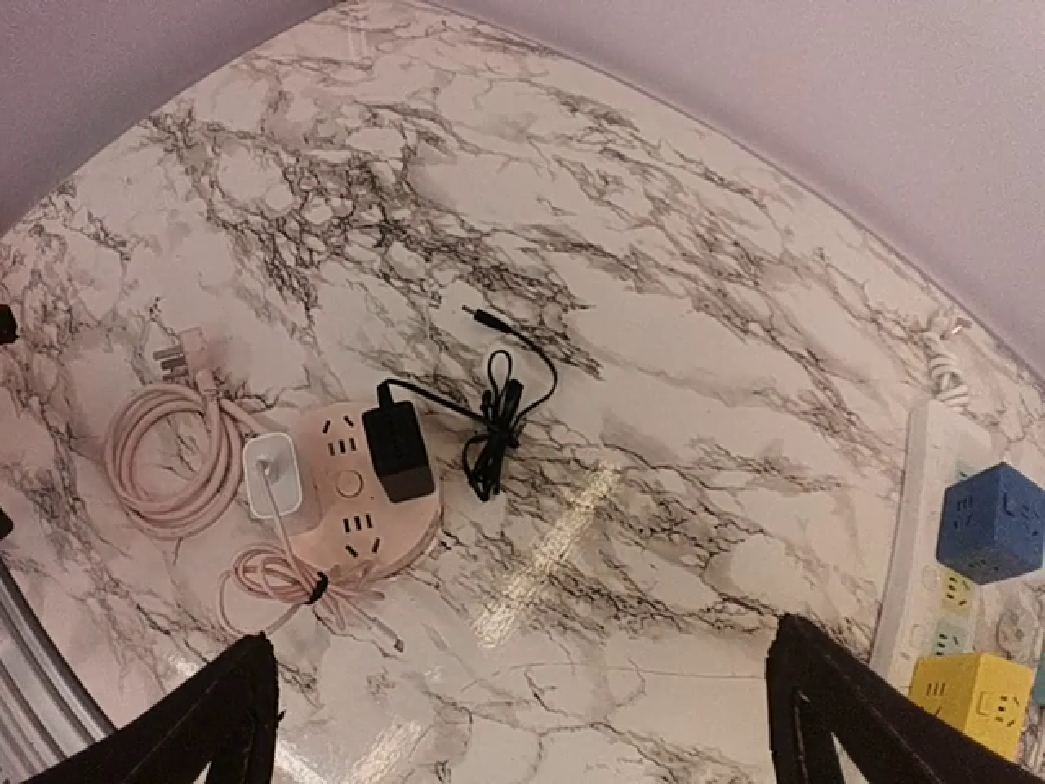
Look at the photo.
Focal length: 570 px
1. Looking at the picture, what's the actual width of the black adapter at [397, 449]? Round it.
My estimate is 3 cm.
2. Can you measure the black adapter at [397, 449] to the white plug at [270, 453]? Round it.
About 7 cm.
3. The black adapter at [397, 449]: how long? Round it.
It comes to about 6 cm.
